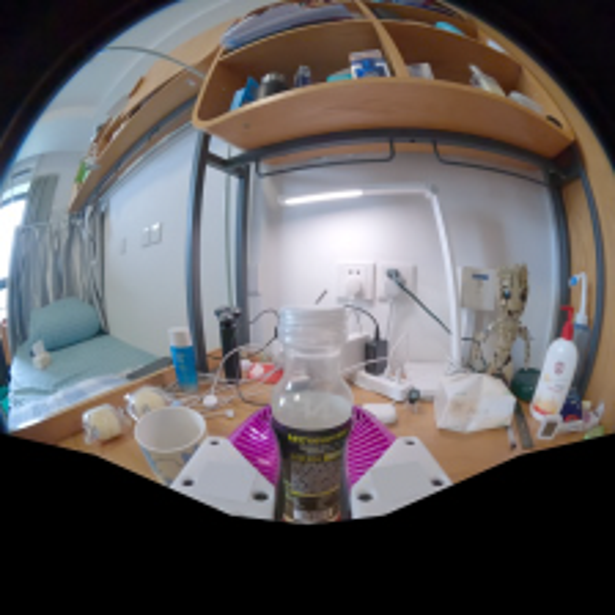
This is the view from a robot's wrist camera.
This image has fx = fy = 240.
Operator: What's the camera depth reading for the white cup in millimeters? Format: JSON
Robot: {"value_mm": 216}
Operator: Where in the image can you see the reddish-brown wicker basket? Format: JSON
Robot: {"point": null}
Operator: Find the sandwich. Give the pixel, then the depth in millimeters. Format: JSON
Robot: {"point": null, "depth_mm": null}
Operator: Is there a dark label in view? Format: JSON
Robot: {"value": true}
